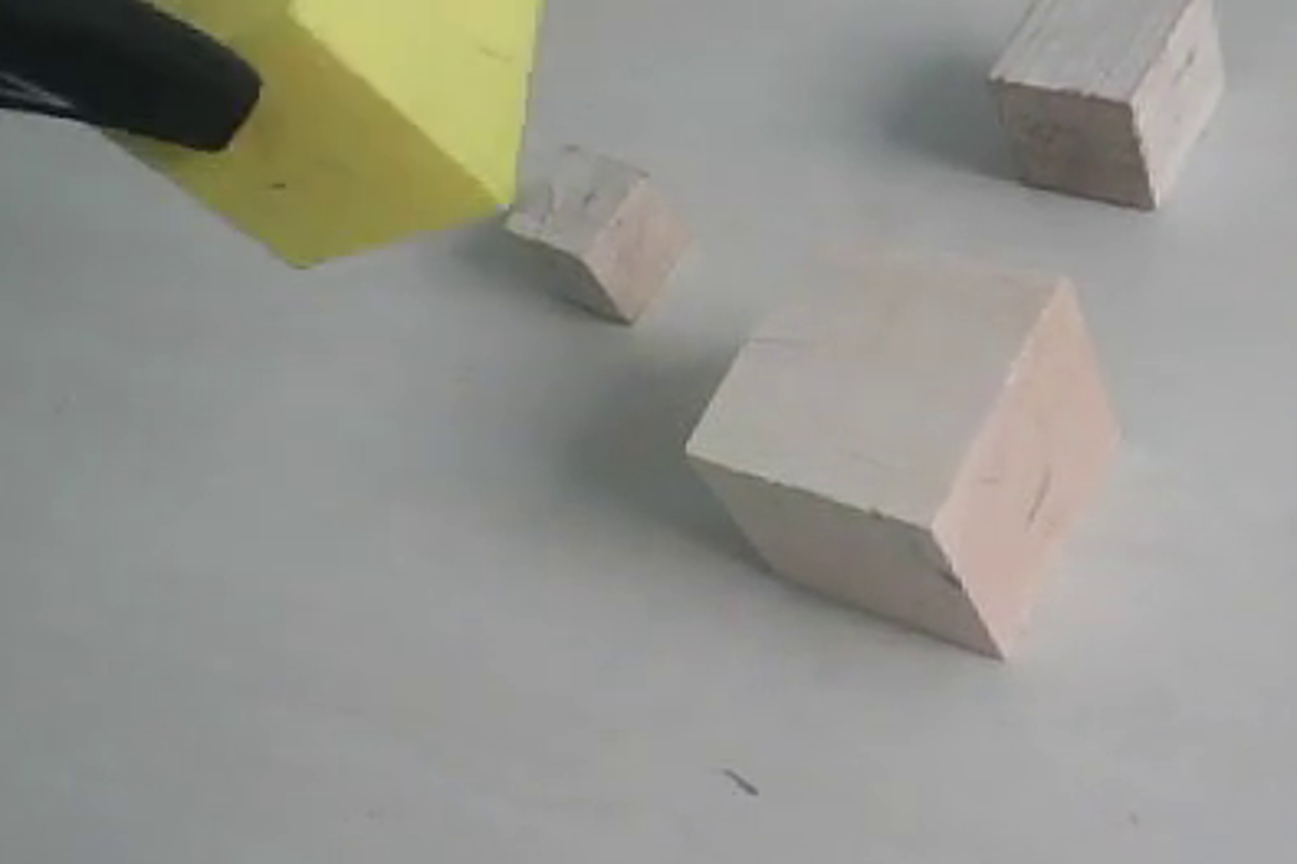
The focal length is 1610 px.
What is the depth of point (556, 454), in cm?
56.4
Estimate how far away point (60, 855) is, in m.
0.57
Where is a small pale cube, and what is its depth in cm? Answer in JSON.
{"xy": [609, 238], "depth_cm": 55.5}
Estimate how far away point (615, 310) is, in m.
0.57
